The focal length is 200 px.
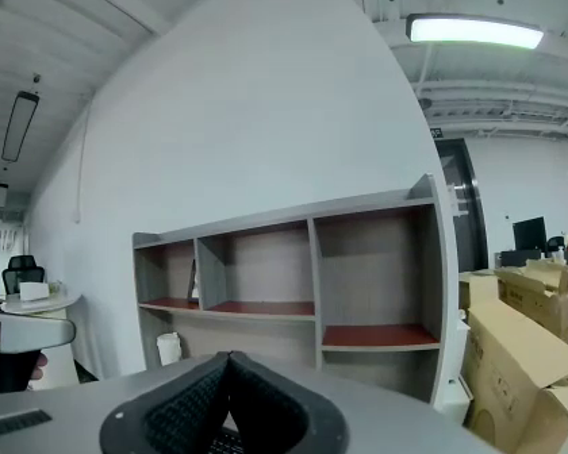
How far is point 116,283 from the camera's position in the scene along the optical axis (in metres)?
0.800

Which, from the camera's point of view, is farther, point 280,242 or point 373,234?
point 280,242

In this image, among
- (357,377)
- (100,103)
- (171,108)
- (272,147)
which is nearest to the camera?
(357,377)

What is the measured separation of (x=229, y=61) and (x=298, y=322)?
3.328ft

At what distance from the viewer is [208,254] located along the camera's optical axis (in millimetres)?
557

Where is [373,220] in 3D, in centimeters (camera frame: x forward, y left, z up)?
(52.0, -22.6, 1.8)

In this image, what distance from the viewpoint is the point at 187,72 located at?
80.2 cm

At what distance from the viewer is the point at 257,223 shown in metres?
0.474

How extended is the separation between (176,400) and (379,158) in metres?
0.620

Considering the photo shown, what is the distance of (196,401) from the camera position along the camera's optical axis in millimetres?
58

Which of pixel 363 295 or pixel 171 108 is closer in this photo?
pixel 363 295

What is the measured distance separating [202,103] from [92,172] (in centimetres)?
100.6

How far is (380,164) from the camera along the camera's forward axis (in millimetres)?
538

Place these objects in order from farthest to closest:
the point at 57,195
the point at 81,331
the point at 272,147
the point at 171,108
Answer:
the point at 57,195 → the point at 81,331 → the point at 171,108 → the point at 272,147

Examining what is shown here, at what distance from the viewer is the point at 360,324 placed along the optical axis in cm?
49.6

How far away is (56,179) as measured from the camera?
4.402 feet

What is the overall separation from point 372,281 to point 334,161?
32.9 cm

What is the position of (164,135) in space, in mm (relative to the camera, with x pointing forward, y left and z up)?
(790, 515, 434)

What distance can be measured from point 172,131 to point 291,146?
0.556m

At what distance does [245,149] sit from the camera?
0.656 meters

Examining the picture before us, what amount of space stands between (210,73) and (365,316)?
1.059 m

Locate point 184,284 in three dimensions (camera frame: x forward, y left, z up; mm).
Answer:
(669, 361, -211)

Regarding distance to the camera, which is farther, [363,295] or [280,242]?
[280,242]
